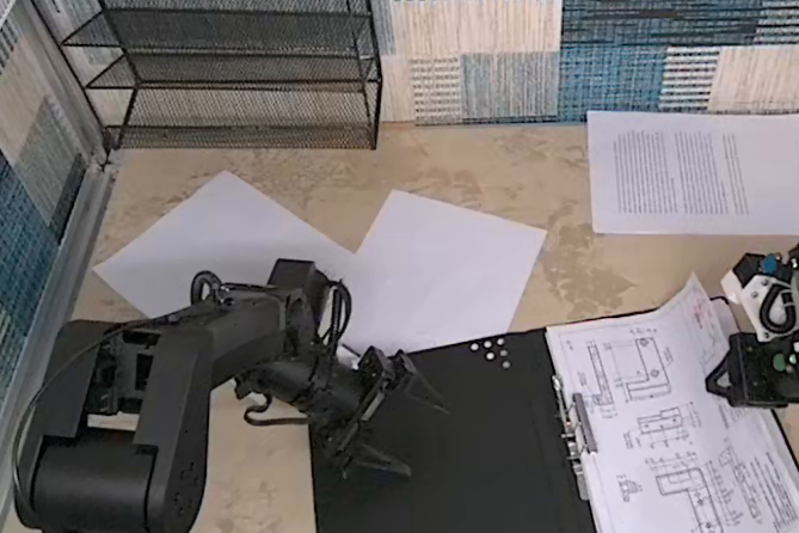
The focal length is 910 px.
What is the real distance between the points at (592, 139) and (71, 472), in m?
0.837
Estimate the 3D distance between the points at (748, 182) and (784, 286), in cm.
34.0
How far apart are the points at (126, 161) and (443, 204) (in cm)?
43.9
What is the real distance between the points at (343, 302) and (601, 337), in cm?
30.0
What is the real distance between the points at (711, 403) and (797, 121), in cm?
46.3
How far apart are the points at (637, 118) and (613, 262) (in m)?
0.257
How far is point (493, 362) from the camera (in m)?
1.004
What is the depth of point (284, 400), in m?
0.843
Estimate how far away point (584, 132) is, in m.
1.239
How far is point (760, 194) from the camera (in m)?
1.158
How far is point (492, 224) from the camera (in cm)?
113.5
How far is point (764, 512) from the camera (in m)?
0.847
